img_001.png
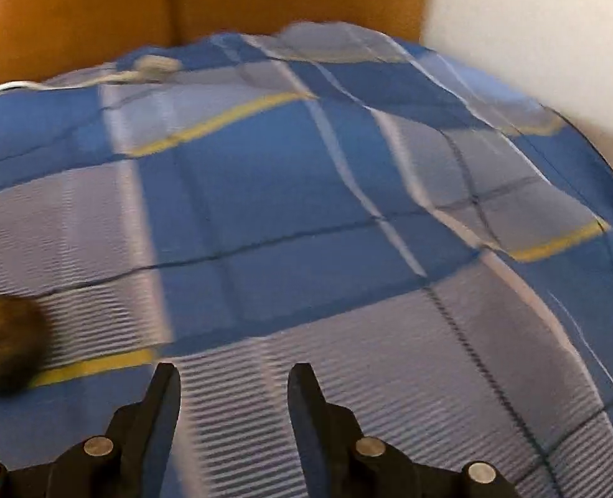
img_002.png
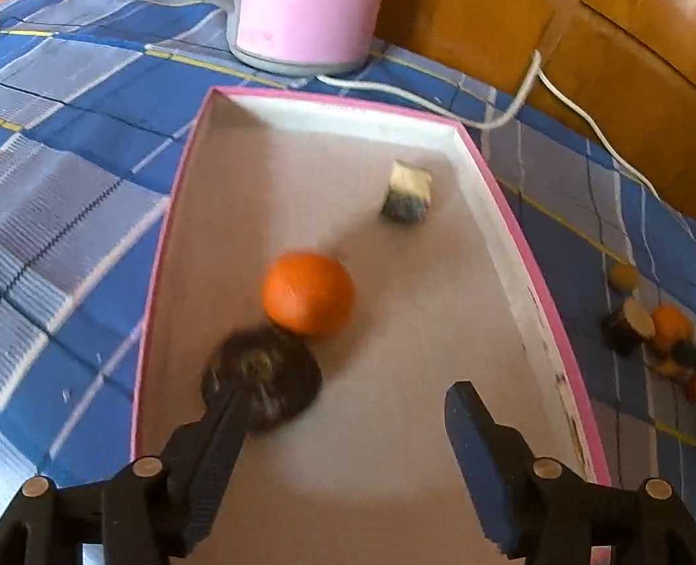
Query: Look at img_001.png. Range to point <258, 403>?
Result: 136 mm.
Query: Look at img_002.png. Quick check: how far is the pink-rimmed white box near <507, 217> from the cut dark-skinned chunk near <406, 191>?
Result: 65 mm.
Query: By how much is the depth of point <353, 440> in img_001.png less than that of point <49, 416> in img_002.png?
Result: 46 mm.
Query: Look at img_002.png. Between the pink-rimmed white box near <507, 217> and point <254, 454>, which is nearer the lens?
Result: Point <254, 454>.
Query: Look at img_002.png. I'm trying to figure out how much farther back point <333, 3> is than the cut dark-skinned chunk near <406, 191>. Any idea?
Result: 65 mm.
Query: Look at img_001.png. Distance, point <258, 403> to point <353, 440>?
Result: 65 mm.
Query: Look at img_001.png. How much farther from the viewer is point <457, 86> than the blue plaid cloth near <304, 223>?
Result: 177 mm.
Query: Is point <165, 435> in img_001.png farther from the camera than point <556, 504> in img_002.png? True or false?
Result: True.
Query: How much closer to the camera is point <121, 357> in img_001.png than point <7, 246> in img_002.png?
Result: 23 mm.
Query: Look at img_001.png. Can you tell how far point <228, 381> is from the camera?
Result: 140 mm.
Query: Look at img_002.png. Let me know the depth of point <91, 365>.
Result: 144 mm.
